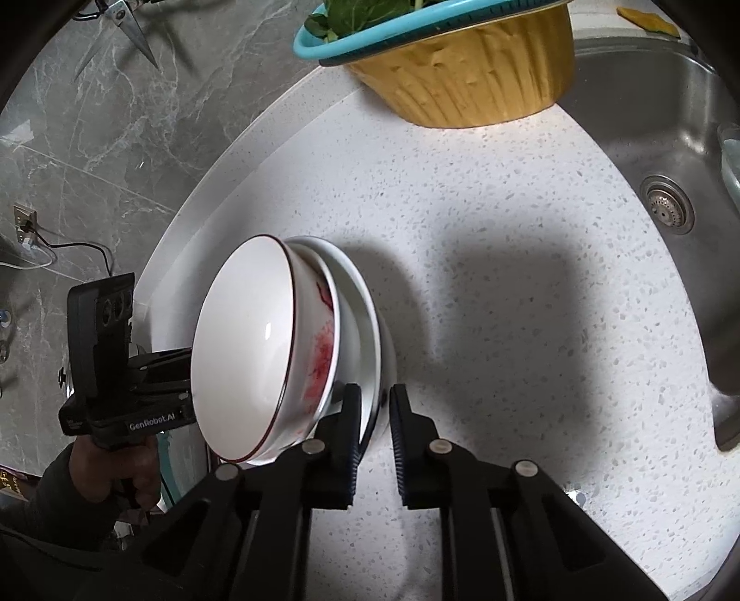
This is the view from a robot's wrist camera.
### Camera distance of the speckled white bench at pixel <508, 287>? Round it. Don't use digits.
Fifteen centimetres.

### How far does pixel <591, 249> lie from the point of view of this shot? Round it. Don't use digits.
Twelve centimetres.

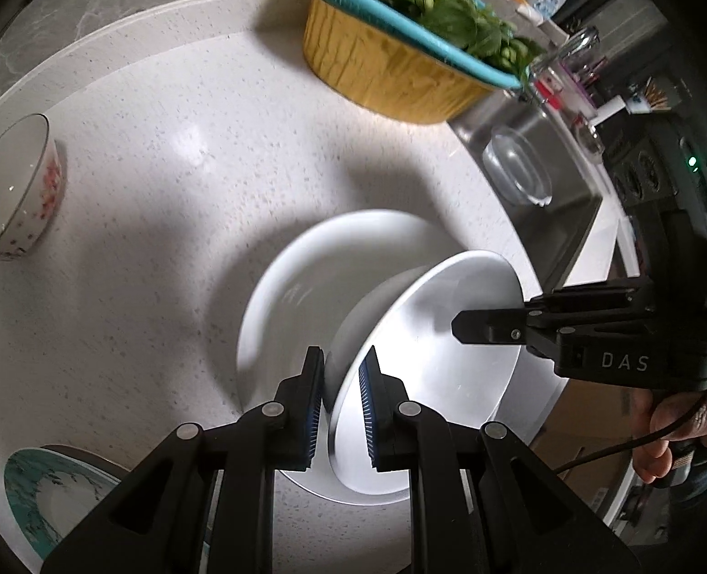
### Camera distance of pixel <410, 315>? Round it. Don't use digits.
Sixteen centimetres.

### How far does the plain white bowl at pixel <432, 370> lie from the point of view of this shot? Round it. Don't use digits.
Seventeen centimetres.

